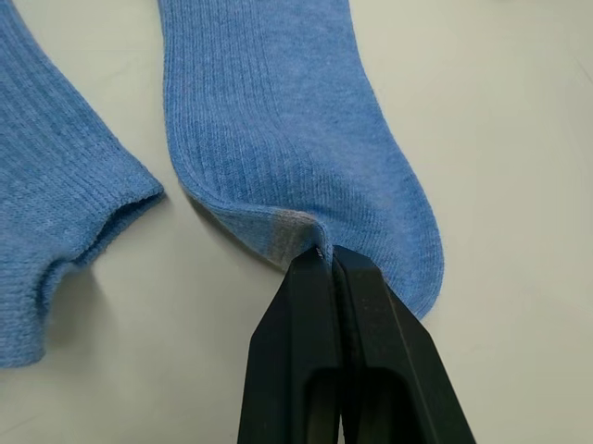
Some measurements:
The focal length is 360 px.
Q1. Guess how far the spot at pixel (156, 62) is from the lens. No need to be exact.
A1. Around 12 centimetres.

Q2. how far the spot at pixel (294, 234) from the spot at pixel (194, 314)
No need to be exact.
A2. About 3 centimetres apart.

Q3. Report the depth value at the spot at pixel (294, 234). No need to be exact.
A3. I'd estimate 10 centimetres.

